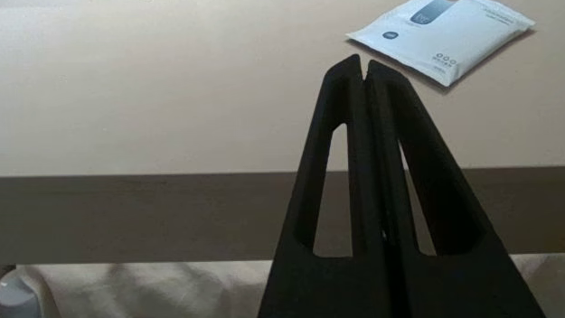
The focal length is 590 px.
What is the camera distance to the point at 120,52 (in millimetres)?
473

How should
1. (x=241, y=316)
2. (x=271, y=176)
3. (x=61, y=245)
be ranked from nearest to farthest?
1. (x=271, y=176)
2. (x=61, y=245)
3. (x=241, y=316)

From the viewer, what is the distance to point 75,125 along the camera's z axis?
1.357 feet

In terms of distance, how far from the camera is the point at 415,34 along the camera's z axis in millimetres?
462

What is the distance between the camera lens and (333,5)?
509 millimetres

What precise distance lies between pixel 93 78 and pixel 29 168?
9.5 centimetres

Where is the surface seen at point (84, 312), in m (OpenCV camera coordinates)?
(-0.228, 0.174, 0.710)

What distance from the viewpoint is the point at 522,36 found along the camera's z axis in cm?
46.3

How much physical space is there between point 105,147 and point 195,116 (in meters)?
0.063

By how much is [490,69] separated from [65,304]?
541 millimetres

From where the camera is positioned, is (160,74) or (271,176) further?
(160,74)

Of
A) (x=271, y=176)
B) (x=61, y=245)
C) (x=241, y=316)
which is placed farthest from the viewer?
(x=241, y=316)

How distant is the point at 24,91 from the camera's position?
44.5 centimetres

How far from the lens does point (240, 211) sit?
0.397m

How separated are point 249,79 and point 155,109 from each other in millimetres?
72

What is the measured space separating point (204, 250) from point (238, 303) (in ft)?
0.928

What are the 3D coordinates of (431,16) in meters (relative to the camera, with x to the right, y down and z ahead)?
(0.123, -0.118, 0.479)

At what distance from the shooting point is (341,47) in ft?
1.521

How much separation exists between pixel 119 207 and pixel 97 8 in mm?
217

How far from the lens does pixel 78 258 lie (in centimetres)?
45.0

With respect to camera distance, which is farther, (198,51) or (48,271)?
(48,271)

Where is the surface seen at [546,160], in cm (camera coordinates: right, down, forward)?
(16.4, 0.1, 36.4)
